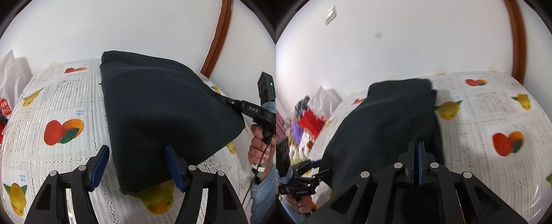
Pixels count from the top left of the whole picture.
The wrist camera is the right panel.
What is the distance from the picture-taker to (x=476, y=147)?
0.531ft

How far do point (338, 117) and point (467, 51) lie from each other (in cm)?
62.6

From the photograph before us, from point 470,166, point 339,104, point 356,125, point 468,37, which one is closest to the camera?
point 470,166

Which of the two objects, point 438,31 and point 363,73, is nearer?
point 438,31

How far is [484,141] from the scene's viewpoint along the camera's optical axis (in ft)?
0.534

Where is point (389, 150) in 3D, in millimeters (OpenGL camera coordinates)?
(-40, -49, -153)

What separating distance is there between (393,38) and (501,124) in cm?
46.3

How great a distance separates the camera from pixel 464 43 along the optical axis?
0.308m

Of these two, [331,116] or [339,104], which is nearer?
[331,116]

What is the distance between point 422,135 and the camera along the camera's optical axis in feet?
0.519

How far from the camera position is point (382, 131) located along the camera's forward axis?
175 millimetres

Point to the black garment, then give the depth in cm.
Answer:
(388, 124), 18.4 cm

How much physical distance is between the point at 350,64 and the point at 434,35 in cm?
42.1

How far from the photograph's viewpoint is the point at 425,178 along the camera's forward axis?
0.066 metres

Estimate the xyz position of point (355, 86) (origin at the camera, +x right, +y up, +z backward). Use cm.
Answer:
(-34.0, 18.1, -50.3)

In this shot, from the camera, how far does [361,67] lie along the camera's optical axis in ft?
1.390

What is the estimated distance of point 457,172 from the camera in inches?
5.62

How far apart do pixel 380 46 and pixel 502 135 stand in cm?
50.9
